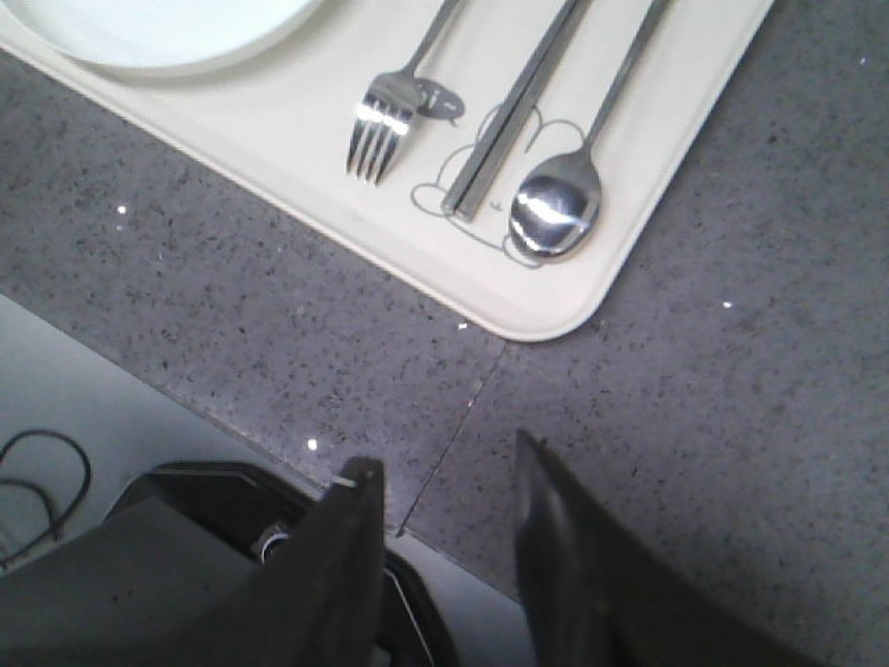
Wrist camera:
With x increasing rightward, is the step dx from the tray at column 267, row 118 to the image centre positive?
yes
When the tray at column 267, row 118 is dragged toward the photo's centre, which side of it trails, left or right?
left
